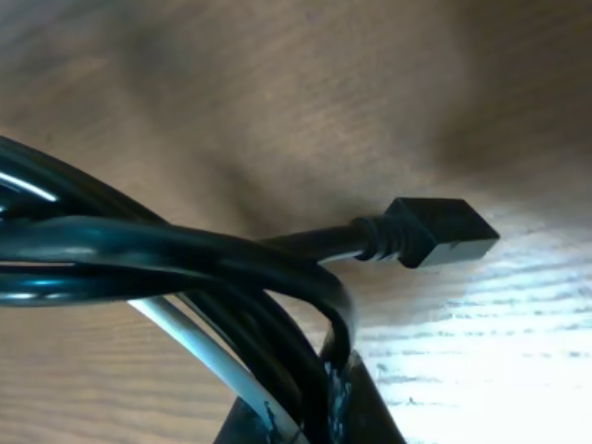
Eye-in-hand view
Operator: Which is nearest the camera out of pixel [231, 137] and pixel [291, 378]?
Robot: pixel [291, 378]
Operator: Given 10 centimeters, is pixel [523, 380] nearer the camera than that? Write 1 for yes and 0 for no.
Robot: 0
Operator: Say which is more distant from the camera: pixel [351, 109] or pixel [81, 234].
Robot: pixel [351, 109]
